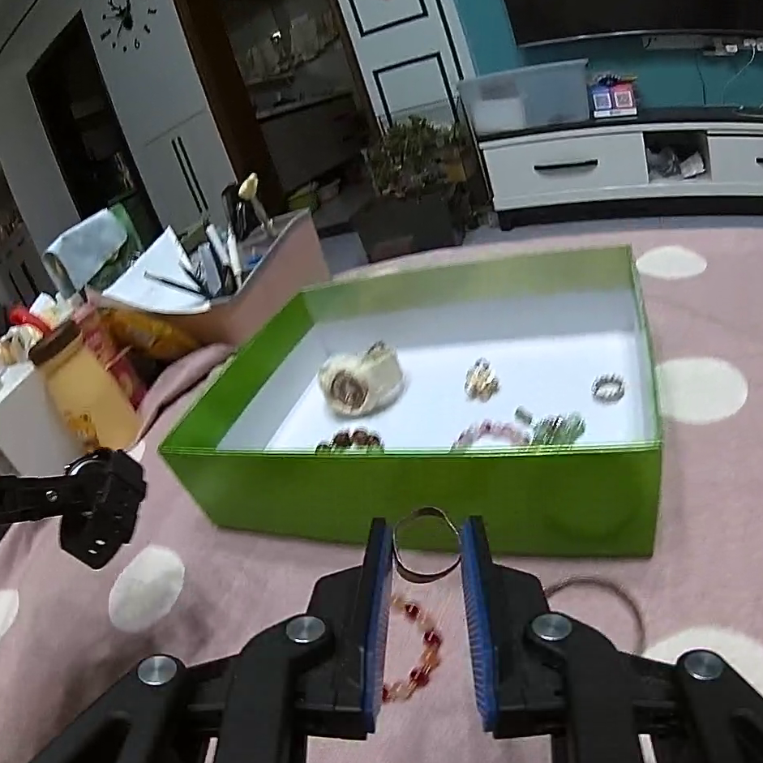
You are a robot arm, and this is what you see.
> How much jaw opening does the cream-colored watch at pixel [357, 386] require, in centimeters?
5.9
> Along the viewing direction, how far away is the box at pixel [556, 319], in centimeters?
37.0
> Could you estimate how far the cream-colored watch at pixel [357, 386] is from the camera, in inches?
14.1
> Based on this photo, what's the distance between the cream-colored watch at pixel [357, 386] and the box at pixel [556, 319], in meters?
0.158
